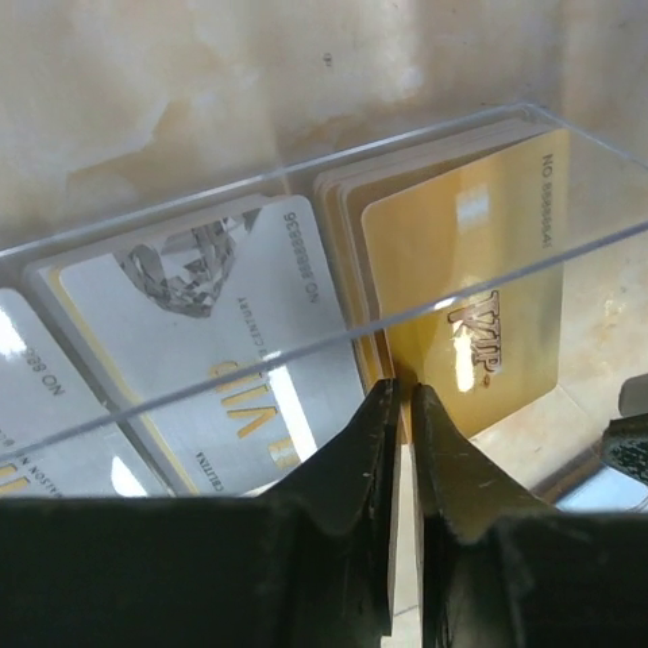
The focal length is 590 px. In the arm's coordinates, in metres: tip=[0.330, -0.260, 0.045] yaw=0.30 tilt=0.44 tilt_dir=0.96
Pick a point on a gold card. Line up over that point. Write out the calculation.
Gold card: pixel (459, 230)
Going straight down, the gripper lands at: (369, 337)
Offset right in the picture: about 0.017 m
Offset up in the picture: about 0.041 m
Picture right, in the arm's axes = (cos(yaw), sin(yaw)) = (cos(0.30), sin(0.30)) = (0.955, 0.296)
Picture up, in the arm's axes = (-sin(yaw), cos(yaw)) = (-0.296, 0.955)
Move = offset right * picture right + offset up * picture up = 0.017 * (0.955, 0.296) + 0.041 * (-0.296, 0.955) = (0.004, 0.044) m
Goal = tip + move = (0.330, -0.260) + (0.004, 0.044) = (0.334, -0.216) m
Distance to move = sqrt(0.004^2 + 0.044^2) = 0.044 m
Lined up to begin with (within 0.02 m)? 0.044 >= 0.02, so no
